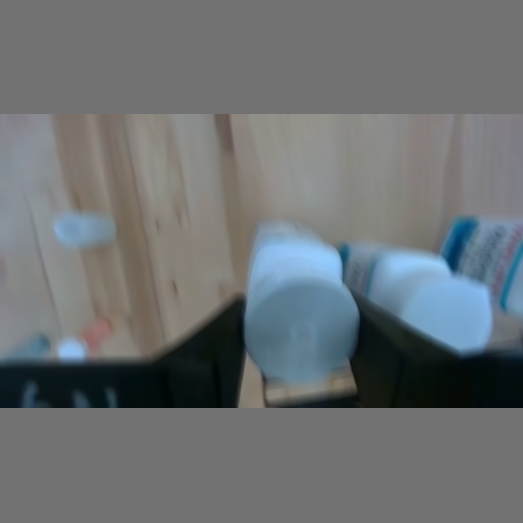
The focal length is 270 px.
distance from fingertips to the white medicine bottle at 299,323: 0.025 metres
